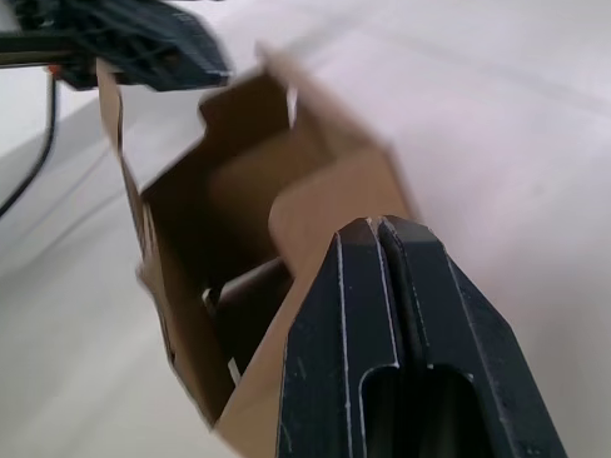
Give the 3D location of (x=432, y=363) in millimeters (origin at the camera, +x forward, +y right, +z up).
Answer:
(60, 16, -17)

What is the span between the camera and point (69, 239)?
0.30 m

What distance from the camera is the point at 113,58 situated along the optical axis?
198 millimetres

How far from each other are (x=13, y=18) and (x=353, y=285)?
212 mm

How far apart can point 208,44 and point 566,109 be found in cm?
18.1

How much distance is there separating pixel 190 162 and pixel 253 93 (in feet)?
0.12

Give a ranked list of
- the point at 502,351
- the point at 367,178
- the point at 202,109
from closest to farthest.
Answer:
the point at 502,351
the point at 367,178
the point at 202,109

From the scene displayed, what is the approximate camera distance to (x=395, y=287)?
0.07 metres

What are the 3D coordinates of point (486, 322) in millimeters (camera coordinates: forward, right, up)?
(65, 24, -13)

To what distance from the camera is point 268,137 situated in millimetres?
185

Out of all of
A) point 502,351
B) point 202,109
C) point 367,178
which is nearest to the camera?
point 502,351

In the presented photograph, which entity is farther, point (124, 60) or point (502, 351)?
point (124, 60)

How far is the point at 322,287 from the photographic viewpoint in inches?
2.80

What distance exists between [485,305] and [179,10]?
0.18 meters

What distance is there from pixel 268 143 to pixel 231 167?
0.057 feet

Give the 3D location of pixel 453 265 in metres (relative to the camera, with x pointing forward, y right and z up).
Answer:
(0.073, 0.022, -0.006)

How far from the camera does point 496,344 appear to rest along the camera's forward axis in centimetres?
6.2

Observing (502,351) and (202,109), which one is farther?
(202,109)

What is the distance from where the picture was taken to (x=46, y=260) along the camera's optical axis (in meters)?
0.29

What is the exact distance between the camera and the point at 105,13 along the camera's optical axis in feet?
0.63

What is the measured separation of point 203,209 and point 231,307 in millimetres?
43

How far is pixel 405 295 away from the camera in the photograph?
6.8 centimetres
